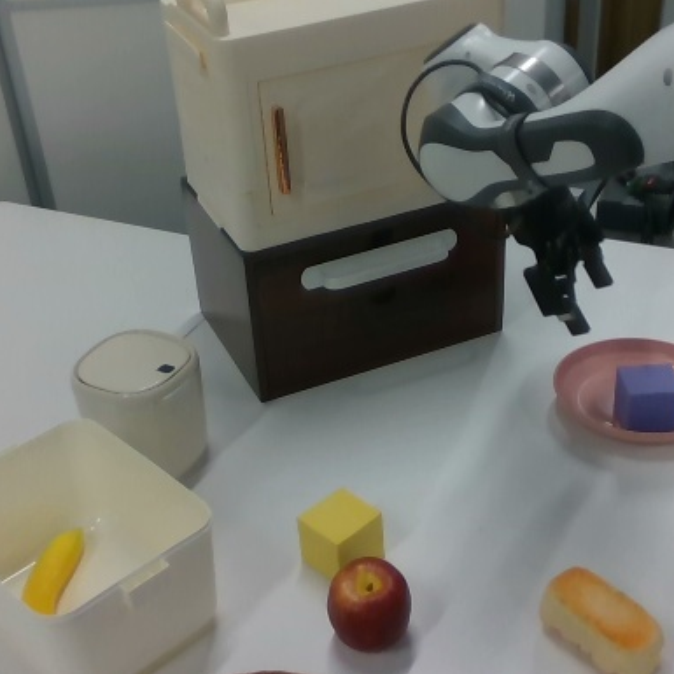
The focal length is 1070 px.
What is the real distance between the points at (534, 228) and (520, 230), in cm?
1.6
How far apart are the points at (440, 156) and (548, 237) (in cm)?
21.4
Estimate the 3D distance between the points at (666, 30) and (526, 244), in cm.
36.0
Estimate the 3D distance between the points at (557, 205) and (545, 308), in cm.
11.0
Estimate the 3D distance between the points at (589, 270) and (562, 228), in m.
0.121
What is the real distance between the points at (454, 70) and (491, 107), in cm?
10.3
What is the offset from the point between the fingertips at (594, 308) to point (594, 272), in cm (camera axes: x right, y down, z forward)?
0.6, -4.3, 2.3
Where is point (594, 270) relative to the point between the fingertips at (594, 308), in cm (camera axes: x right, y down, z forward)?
0.6, -4.5, 2.1
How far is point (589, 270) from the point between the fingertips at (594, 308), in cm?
5.1
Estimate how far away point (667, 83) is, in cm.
78.4
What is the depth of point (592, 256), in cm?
121.1
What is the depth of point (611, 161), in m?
0.836
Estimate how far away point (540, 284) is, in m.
1.125
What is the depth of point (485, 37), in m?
1.040
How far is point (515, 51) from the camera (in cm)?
100.7
